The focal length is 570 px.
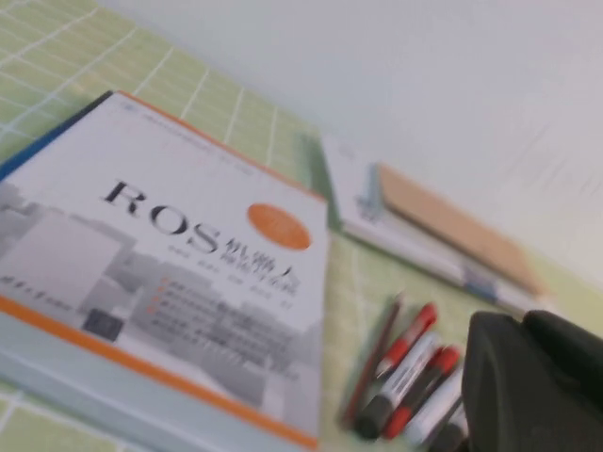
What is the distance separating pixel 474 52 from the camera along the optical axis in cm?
70.9

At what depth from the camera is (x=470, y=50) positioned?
708mm

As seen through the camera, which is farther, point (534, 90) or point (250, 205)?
point (534, 90)

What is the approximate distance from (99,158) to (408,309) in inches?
11.03

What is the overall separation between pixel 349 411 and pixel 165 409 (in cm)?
13.2

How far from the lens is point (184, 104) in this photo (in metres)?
0.588

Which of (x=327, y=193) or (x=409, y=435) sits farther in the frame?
(x=327, y=193)

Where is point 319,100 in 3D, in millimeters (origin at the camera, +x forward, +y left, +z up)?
(750, -32, 175)

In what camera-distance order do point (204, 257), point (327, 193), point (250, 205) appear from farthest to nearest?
point (327, 193), point (250, 205), point (204, 257)

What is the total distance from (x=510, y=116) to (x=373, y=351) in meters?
0.476

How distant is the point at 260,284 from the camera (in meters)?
0.334

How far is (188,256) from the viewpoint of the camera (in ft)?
1.048

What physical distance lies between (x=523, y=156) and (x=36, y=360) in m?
0.701

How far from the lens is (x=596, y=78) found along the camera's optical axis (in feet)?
2.360

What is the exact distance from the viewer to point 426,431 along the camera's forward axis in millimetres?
352

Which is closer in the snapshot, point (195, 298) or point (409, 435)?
point (195, 298)

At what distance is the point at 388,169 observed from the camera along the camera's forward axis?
0.673 meters

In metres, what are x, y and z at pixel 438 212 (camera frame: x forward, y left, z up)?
(0.633, -0.158, 0.023)

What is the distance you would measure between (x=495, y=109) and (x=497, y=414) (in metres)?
0.726

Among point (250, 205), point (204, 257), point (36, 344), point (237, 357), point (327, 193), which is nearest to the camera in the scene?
point (36, 344)

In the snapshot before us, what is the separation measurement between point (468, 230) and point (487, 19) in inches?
10.25

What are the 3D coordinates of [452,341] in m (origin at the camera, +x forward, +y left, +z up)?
(0.487, -0.133, -0.092)

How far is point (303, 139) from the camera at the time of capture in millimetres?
699
